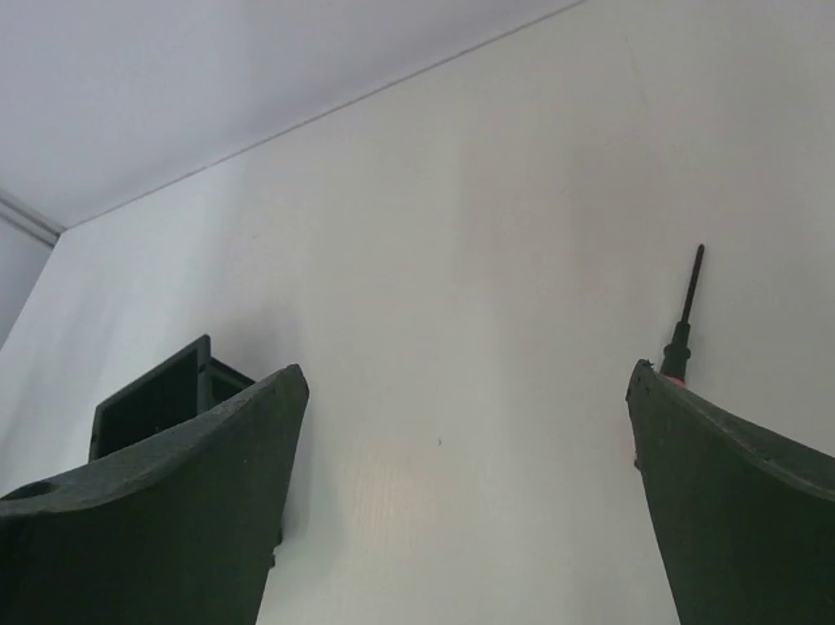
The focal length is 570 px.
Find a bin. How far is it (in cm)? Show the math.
Location: (148, 400)
Edge pixels: (90, 441), (222, 362)
Size in pixels = √((222 − 90)² + (441 − 362)²) = 154 px
Actual size ≈ 12.3 cm
Distance from the camera = focal length × actual size ÷ size in pixels = 570 × 12.3 ÷ 154 = 45.5 cm
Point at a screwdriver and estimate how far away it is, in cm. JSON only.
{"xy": [686, 308], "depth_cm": 34.5}
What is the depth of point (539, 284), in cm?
40.6
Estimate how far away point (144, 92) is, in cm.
71.6
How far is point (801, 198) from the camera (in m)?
0.352
